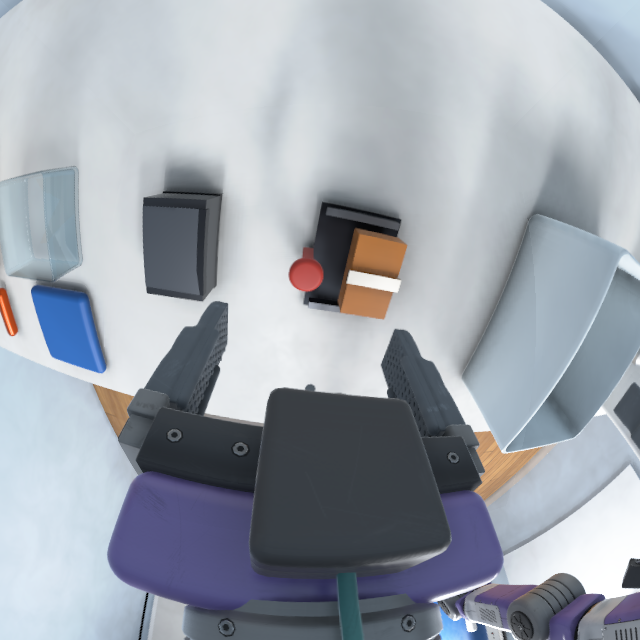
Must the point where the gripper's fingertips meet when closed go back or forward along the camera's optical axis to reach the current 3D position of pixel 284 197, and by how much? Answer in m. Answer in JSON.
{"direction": "forward", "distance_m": 0.086}

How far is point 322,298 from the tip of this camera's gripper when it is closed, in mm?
139

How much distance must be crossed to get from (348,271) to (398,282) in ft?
0.152

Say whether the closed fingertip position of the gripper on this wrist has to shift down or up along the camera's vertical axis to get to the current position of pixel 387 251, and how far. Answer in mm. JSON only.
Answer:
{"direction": "up", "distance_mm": 69}

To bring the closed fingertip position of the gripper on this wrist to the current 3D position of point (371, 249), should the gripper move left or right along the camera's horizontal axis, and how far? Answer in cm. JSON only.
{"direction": "right", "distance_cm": 5.0}

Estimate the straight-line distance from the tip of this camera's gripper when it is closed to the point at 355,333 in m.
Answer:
0.172

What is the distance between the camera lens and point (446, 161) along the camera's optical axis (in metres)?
0.225

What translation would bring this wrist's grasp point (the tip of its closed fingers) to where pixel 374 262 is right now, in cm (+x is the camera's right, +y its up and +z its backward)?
(5.4, 6.0, -7.6)

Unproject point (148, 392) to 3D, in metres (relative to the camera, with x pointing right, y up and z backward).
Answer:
(-0.058, -0.024, -0.078)

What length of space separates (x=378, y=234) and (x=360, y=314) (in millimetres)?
77

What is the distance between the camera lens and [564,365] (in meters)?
0.187

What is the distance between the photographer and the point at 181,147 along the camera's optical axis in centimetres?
21.0

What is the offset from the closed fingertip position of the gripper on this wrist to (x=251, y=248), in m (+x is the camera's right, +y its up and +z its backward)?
(-0.064, 0.082, -0.111)

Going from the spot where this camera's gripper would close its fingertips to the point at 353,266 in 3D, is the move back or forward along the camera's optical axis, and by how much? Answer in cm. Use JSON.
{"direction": "forward", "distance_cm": 7.7}

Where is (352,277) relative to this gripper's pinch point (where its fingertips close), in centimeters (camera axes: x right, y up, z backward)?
(3.4, 4.6, -7.7)

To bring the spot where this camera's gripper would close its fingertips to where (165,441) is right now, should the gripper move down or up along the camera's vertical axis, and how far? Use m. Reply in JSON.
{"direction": "down", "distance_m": 0.021}

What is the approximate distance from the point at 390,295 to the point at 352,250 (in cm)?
5.5

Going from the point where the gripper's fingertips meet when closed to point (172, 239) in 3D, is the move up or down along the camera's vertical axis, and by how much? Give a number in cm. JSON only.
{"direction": "up", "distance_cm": 8.1}

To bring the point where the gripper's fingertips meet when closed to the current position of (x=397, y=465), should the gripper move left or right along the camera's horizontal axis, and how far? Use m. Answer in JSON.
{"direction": "right", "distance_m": 0.019}

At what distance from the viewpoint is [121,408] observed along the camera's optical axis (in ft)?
5.372
